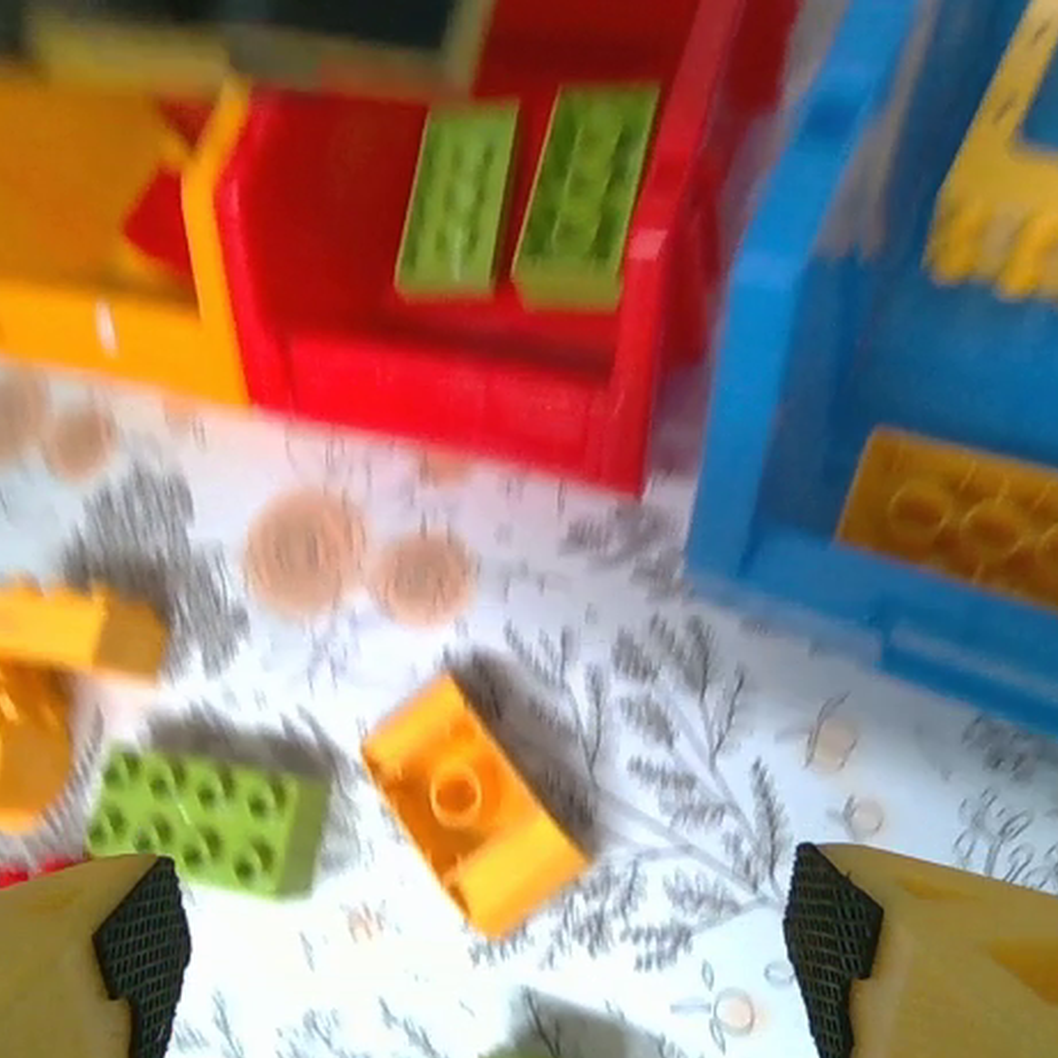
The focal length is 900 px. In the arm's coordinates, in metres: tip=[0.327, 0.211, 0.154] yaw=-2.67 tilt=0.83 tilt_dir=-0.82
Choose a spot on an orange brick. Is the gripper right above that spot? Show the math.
Orange brick: at (997, 533)
Going straight down, the gripper lands at: (645, 881)
Gap right in the picture ≈ 0.088 m
Gap up in the picture ≈ 0.073 m
Picture right, in the arm's axes = (cos(yaw), sin(yaw)) = (cos(-2.67), sin(-2.67)) = (-0.891, -0.454)
Picture up, in the arm's axes = (-sin(yaw), cos(yaw)) = (0.454, -0.891)
Move = gap right × picture right + gap up × picture up = 0.088 × (-0.891, -0.454) + 0.073 × (0.454, -0.891) = (-0.045, -0.105) m
Goal = tip + move = (0.327, 0.211) + (-0.045, -0.105) = (0.282, 0.106) m
Length of the move = √((-0.045)² + (-0.105)²) = 0.114 m
Lined up (within 0.02 m)? 0.114 ≥ 0.02, so no
